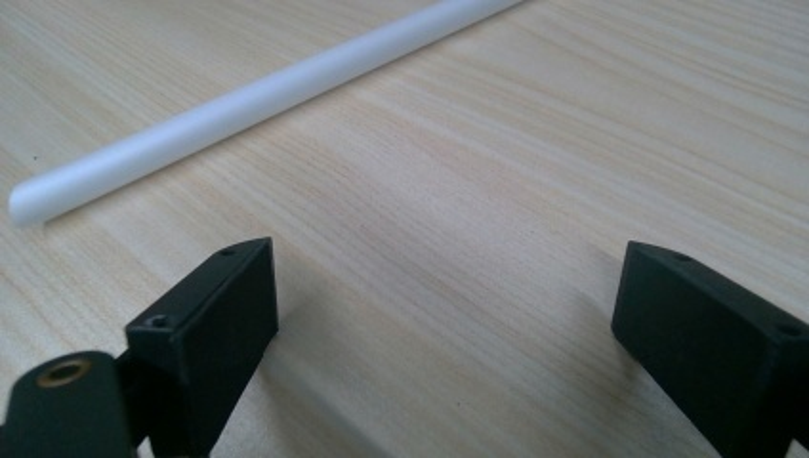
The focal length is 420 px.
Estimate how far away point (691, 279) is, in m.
0.066
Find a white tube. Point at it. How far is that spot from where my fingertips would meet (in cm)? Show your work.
Where the fingertips would meet: pixel (436, 253), depth ≈ 11.2 cm
White tube: pixel (60, 189), depth ≈ 11.3 cm
Ahead = object depth - fingertip depth = 11.3 - 11.2 = 0.1 cm
Right of the fingertips ≈ -10.3 cm
Down from the fingertips ≈ -1.7 cm
Straight-line distance = √(ahead² + right² + down²) = √(0.1² + (-10.3)² + (-1.7)²) = 10.4 cm
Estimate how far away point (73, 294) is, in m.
0.104
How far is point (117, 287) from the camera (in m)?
0.105
